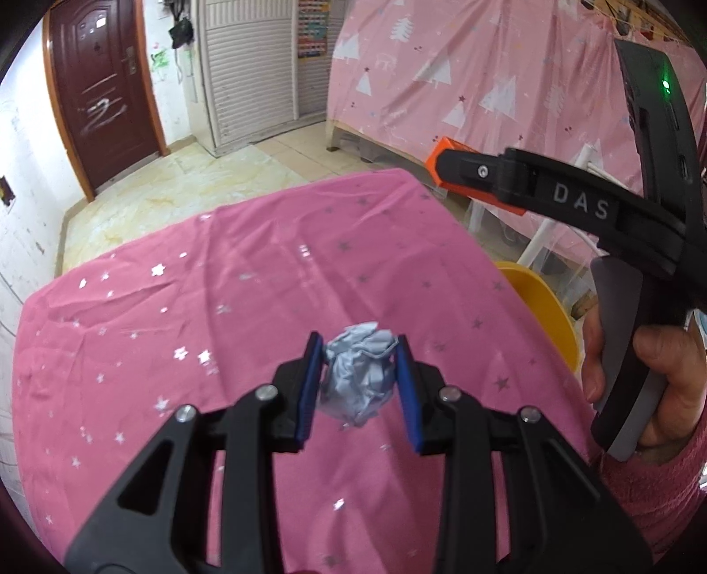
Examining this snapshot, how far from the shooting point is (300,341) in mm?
182

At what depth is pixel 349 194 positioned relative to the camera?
0.28 m

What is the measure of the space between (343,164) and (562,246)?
1443 mm

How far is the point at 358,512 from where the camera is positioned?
114 mm

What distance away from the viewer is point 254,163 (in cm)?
172.2

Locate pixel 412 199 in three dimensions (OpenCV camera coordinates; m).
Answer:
(0.060, -0.088, 0.288)

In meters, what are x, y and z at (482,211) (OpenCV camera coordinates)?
(0.643, -0.346, 1.263)

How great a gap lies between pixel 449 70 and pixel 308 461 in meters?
1.53

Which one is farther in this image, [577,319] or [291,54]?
[291,54]

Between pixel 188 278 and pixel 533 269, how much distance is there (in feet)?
4.71

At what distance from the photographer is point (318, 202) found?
0.892 ft

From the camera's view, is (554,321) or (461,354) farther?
(554,321)

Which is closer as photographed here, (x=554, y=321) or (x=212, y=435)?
(x=212, y=435)

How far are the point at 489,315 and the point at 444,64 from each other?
1406mm

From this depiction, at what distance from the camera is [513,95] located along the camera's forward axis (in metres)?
0.88

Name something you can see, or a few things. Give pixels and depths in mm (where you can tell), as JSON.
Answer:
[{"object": "pink star-print tablecloth", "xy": [185, 309], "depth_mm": 186}, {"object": "yellow-rimmed bin", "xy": [543, 304], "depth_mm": 388}, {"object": "orange box", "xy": [431, 160]}]

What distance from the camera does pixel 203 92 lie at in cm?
132.2

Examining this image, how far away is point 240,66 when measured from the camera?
53.25 inches
